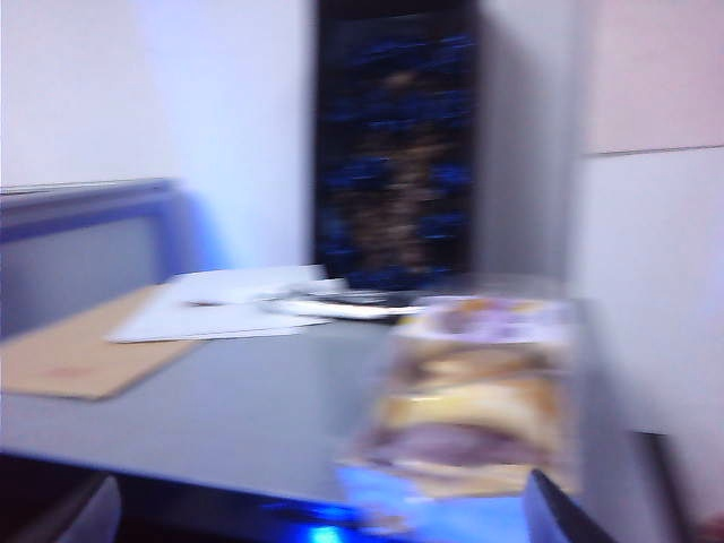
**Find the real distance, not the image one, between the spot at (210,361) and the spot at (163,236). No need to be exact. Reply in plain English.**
0.56 metres

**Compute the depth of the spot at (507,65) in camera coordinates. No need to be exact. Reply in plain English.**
Looks like 0.70 metres.

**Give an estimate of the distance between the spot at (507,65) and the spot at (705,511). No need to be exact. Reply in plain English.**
I get 0.59 metres.

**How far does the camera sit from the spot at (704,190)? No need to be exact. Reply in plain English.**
That's 0.50 metres.

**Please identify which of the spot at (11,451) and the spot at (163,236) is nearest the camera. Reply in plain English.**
That would be the spot at (11,451).

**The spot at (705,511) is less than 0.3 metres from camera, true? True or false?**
False.

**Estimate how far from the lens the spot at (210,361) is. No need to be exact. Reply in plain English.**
The depth is 0.34 metres.

